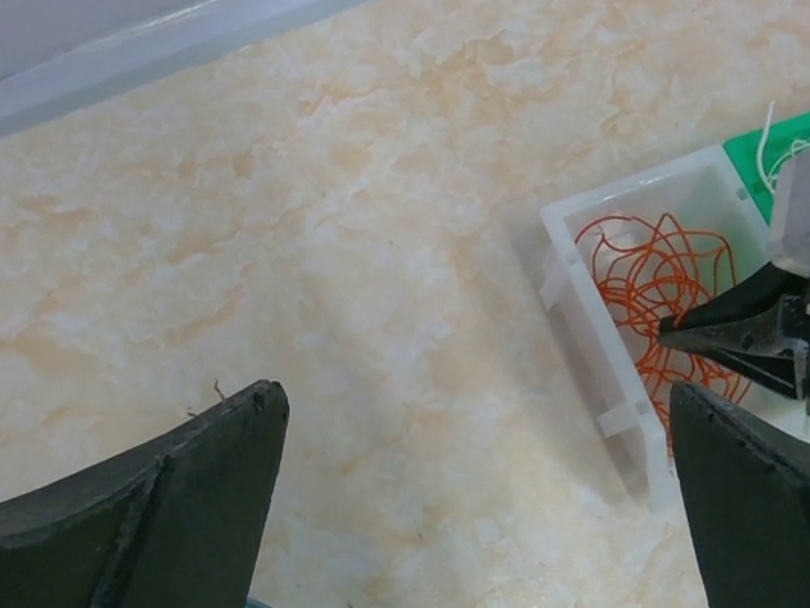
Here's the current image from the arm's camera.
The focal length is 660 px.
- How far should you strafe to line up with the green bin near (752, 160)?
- 16.4 centimeters to the right
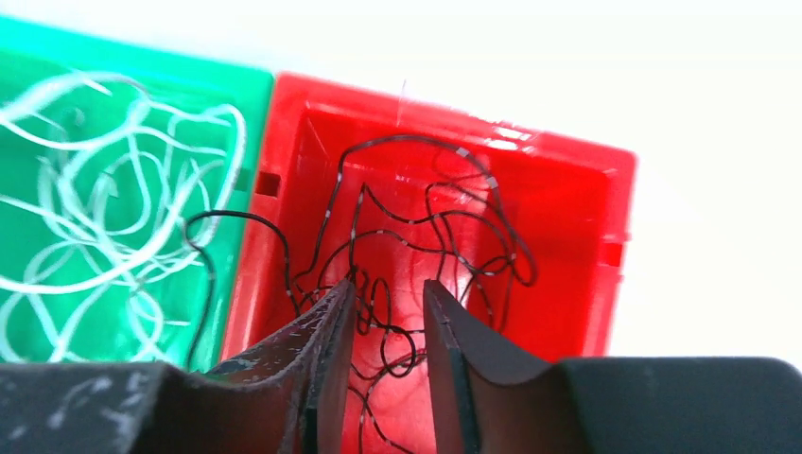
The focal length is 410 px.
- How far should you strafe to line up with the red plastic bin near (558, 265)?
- 6.4 centimeters to the right
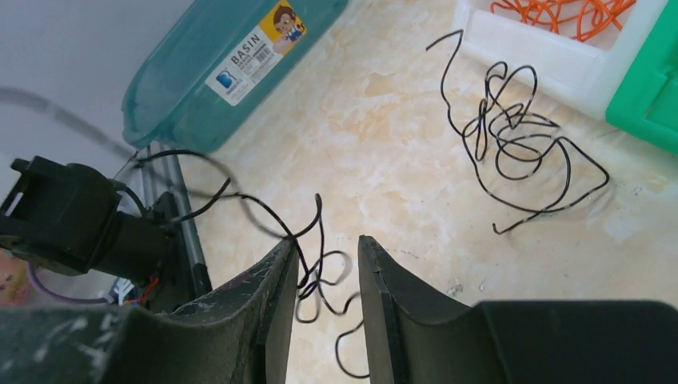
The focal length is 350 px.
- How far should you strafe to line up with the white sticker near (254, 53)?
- 8.9 centimeters to the left
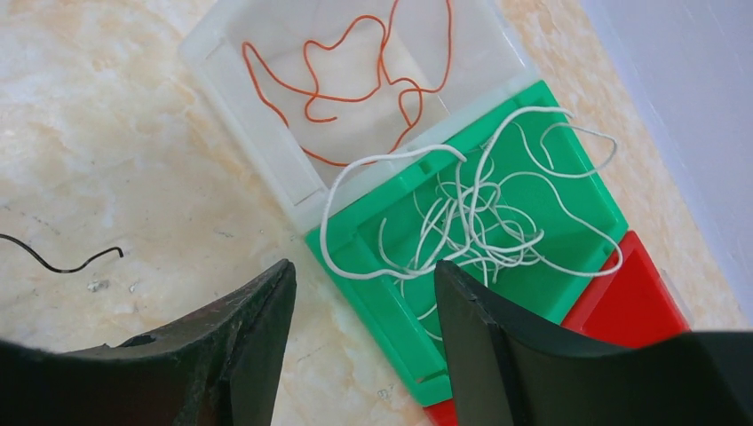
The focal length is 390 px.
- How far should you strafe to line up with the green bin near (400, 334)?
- 1.7 centimeters to the right
